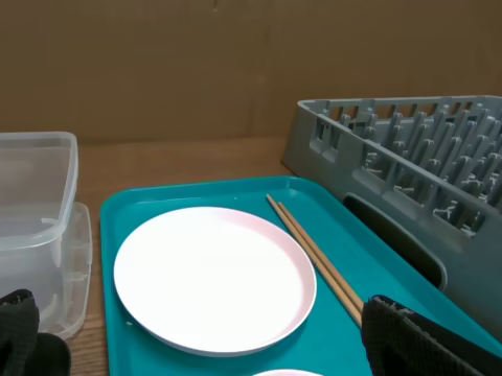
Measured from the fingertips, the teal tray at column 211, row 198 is 36.4 centimeters away.
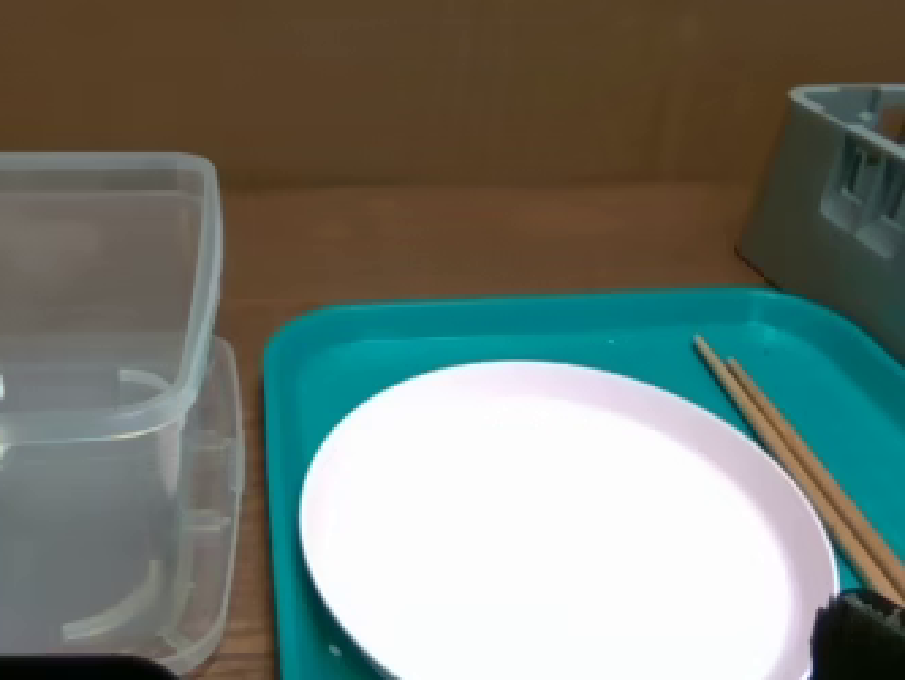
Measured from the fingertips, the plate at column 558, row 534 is 24.8 centimeters away.
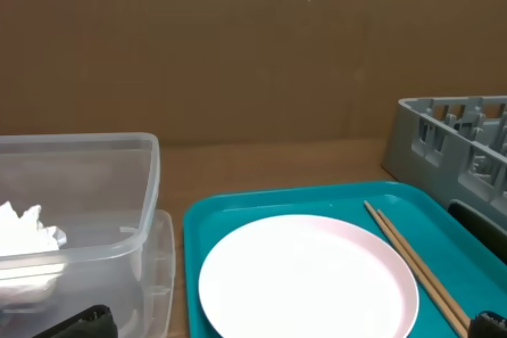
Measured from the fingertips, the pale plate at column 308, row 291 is 24.1 centimeters away.
